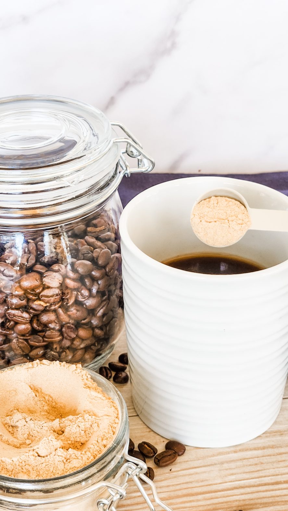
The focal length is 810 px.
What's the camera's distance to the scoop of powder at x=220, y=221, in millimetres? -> 406 millimetres
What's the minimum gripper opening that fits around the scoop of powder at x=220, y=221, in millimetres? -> 30 millimetres
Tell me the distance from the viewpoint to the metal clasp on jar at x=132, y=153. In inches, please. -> 17.9 inches
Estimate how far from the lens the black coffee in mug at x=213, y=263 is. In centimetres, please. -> 44.4 centimetres
